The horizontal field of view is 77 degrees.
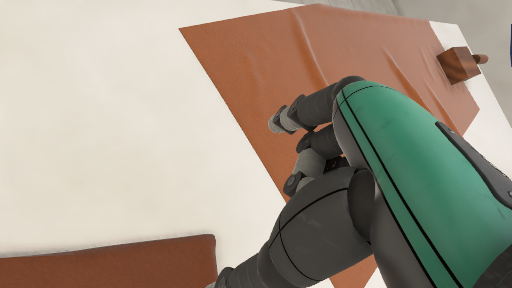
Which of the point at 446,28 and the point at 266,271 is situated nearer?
the point at 266,271

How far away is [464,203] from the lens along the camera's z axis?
74 millimetres

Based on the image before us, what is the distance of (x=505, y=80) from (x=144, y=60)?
282.8 cm

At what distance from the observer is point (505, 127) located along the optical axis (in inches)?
40.61

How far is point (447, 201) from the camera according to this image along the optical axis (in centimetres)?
7.5

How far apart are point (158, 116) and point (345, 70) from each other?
384mm

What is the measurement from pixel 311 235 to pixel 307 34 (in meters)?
0.52

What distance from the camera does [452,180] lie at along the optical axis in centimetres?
7.9

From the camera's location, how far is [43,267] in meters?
0.24

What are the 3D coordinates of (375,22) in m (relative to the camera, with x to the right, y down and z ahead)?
(0.276, -0.280, 0.745)

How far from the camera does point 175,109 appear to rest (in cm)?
36.5

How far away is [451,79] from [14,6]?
941 millimetres

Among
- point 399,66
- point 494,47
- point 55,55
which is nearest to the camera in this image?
point 55,55

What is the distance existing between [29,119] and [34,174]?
0.05m

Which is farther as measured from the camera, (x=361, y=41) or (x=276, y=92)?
(x=361, y=41)

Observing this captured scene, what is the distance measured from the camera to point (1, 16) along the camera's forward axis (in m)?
0.29

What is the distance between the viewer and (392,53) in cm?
74.0

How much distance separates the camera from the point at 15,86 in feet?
0.92

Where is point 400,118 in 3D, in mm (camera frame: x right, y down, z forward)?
(46, -8, 102)

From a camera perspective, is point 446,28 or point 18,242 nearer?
point 18,242

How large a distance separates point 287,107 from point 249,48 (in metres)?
0.30

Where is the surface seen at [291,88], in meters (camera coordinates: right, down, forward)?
(0.054, -0.085, 0.493)

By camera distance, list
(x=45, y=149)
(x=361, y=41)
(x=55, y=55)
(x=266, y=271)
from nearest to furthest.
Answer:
(x=266, y=271), (x=45, y=149), (x=55, y=55), (x=361, y=41)
